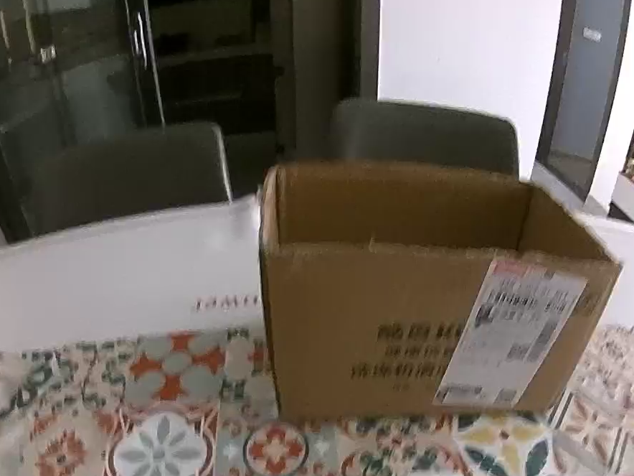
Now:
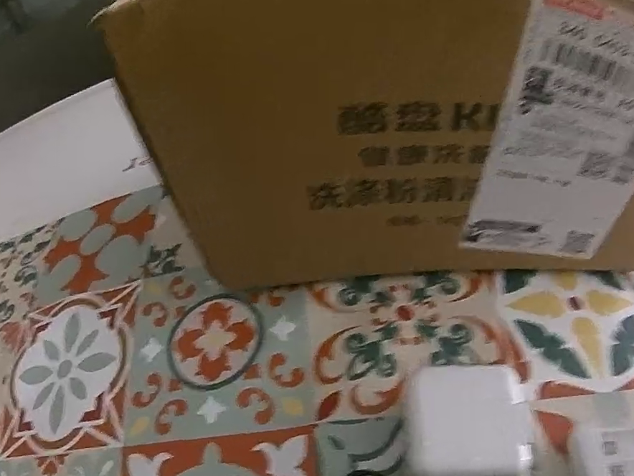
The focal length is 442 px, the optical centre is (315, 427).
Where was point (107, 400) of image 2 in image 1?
out of view
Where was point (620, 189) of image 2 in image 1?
[531, 364]
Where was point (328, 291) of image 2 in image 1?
[350, 425]
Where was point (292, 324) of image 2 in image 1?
[327, 444]
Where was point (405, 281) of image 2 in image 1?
[397, 421]
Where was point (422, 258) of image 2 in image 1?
[409, 407]
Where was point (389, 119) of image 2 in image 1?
[404, 332]
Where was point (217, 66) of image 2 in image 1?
[324, 296]
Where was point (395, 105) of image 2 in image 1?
[408, 325]
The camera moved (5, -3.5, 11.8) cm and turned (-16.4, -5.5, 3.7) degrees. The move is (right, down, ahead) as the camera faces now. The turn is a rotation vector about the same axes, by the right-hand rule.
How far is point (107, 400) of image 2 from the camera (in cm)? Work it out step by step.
Match in image 1: out of view, so can't triangulate
Depth by eye ≈ 20.8 cm
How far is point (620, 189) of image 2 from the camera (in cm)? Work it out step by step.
Match in image 1: (531, 364)
Lens distortion: too large to triangulate
Depth by eye ≈ 13.5 cm
